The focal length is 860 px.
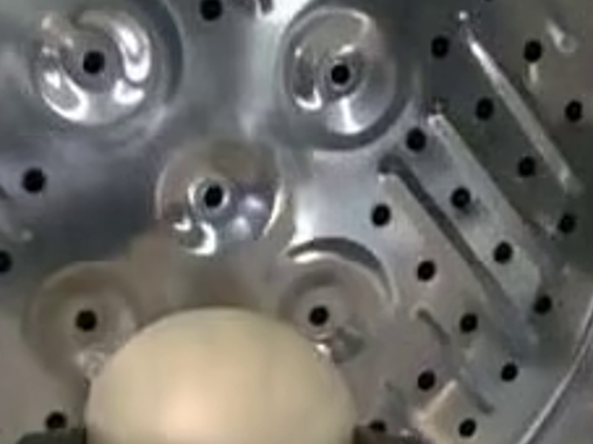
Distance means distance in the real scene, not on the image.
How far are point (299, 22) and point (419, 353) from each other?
111 millimetres

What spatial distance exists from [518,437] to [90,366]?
0.485ft

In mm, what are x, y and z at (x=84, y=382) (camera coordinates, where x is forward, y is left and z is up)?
(253, 64, -49)

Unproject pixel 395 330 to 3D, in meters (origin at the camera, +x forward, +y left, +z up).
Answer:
(0.276, -0.030, -0.034)

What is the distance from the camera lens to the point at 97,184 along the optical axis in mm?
235

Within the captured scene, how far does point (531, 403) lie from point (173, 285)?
0.132 m

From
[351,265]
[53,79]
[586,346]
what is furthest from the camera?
[586,346]

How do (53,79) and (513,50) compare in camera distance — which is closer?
(53,79)

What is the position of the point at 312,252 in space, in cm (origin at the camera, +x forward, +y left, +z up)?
(26.1, -0.4, -0.9)

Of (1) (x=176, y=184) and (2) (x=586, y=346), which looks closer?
(1) (x=176, y=184)

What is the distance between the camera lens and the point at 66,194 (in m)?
0.233

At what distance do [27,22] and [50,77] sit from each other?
0.051 feet

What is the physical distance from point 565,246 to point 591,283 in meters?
0.017

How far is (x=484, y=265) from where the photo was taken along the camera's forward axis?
0.283 metres

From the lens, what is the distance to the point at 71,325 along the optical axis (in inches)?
9.44

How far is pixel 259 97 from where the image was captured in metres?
0.247

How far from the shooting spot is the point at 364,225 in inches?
10.47

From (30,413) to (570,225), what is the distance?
0.183 metres

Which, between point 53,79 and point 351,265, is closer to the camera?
point 53,79

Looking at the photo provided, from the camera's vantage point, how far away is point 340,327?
269 mm

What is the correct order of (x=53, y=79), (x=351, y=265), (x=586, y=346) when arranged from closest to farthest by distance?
(x=53, y=79)
(x=351, y=265)
(x=586, y=346)

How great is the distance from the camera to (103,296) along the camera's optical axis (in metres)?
0.241

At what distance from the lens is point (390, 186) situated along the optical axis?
0.267 meters
